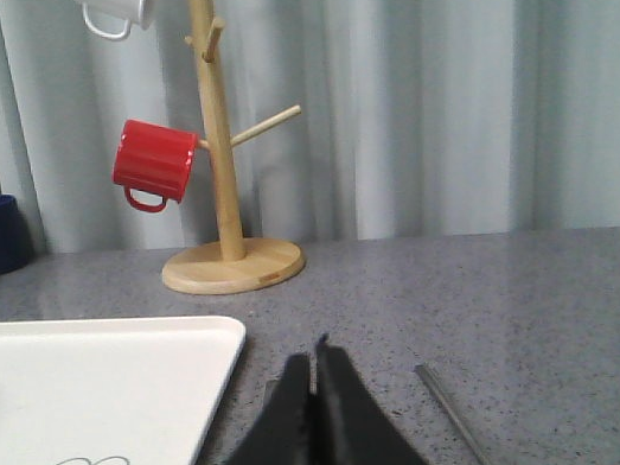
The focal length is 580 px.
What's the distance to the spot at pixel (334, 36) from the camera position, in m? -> It's 0.636 meters away.
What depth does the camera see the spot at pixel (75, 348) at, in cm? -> Depth: 46.6 centimeters.
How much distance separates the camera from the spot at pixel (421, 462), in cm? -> I'd estimate 7.5 centimeters.
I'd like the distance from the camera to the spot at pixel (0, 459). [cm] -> Roughly 33.9 centimeters from the viewpoint.
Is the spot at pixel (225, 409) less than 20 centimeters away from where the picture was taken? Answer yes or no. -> No
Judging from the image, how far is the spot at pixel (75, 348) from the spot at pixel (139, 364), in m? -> It comes to 0.068 meters.
